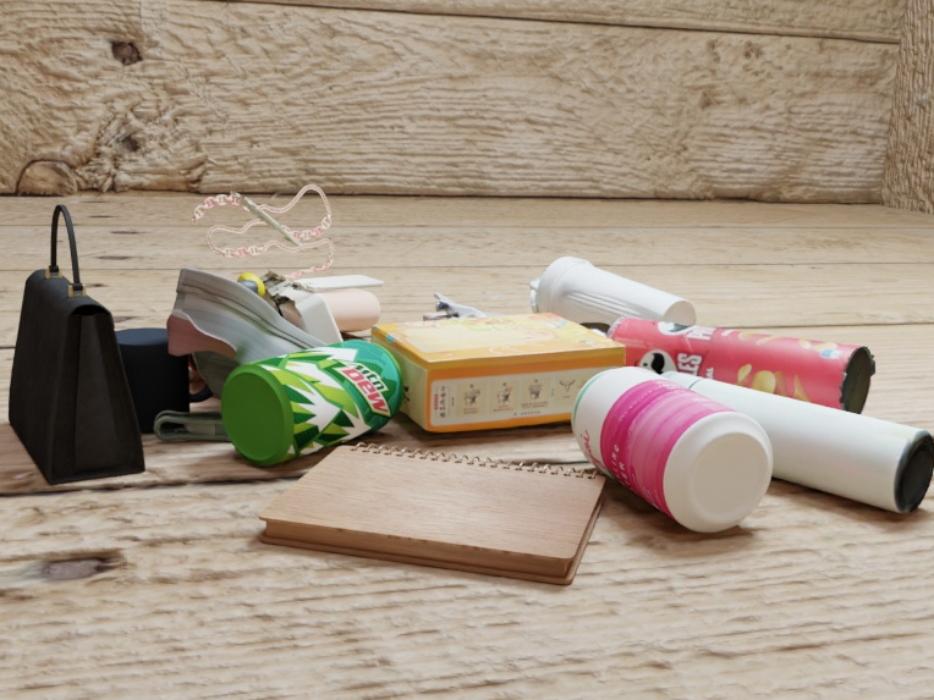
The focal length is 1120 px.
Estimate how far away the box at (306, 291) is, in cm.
114.6
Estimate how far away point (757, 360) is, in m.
0.964
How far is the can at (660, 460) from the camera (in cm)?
83.8
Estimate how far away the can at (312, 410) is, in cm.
92.9
